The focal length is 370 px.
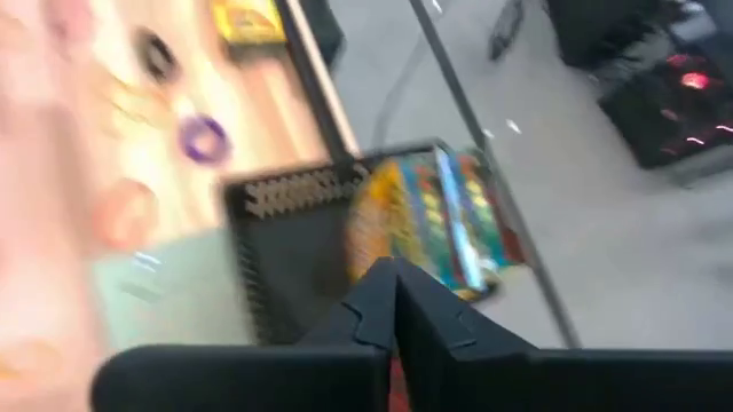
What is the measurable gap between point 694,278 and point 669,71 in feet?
3.41

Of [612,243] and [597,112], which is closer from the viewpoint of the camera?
[612,243]

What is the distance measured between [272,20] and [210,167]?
7.99 inches

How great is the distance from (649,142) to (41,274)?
241.4 centimetres

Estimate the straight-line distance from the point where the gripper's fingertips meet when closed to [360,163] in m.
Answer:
0.13

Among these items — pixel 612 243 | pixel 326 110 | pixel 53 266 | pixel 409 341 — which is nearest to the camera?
pixel 409 341

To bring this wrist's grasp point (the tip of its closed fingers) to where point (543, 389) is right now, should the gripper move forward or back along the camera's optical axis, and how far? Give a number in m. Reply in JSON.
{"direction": "back", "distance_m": 0.074}

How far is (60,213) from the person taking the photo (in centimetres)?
34.8

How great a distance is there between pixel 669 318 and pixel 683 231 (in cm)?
51.3

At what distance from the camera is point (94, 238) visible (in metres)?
0.35

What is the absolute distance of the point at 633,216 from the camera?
183.5 centimetres

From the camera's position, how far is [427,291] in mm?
80

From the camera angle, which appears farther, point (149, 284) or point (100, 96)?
point (100, 96)

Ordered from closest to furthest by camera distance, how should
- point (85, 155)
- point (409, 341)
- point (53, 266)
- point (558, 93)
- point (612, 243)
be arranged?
point (409, 341)
point (53, 266)
point (85, 155)
point (612, 243)
point (558, 93)

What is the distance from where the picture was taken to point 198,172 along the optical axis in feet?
1.31

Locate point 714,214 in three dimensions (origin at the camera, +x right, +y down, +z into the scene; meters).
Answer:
(1.968, 0.037, 2.054)

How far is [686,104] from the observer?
5.839ft

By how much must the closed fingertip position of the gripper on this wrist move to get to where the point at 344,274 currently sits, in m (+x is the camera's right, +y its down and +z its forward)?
(-0.024, 0.028, 0.154)

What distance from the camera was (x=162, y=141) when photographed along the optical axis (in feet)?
1.30

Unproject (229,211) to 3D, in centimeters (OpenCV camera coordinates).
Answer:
(-8.0, 0.2, 22.2)

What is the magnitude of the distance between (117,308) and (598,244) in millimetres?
1936

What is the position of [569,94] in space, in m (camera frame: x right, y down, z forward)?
(1.100, -0.605, 1.955)

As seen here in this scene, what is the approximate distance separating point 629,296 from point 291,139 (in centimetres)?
184.6

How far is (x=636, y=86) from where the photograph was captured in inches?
74.56

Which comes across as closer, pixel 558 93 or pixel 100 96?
pixel 100 96

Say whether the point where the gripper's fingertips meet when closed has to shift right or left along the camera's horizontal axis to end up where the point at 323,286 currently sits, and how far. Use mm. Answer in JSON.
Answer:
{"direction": "left", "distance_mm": 38}

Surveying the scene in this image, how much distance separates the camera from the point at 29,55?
14.94 inches
